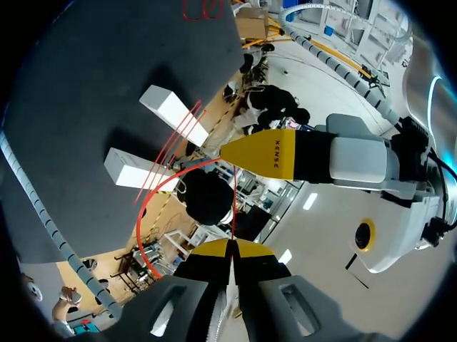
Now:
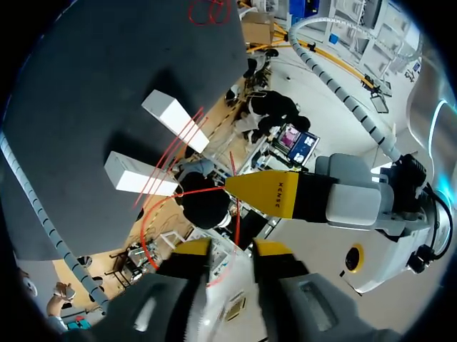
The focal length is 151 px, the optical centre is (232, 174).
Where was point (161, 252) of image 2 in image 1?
[166, 252]
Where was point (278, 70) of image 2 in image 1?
[275, 64]
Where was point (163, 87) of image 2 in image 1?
[160, 81]
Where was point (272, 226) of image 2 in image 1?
[276, 222]
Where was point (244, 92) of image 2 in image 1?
[242, 88]
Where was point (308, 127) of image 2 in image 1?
[307, 120]
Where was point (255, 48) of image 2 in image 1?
[251, 43]
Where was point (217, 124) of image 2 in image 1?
[216, 121]
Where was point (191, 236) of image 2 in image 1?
[195, 235]
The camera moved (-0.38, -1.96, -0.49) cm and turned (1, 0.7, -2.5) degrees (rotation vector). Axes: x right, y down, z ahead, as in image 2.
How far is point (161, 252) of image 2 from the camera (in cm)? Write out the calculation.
Same point in image 1: (166, 252)
Lens distortion: too large to triangulate
Depth ≈ 335.4 cm
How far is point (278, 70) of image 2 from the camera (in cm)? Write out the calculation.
Same point in image 1: (275, 64)
Lens distortion: too large to triangulate
Depth ≈ 220.1 cm
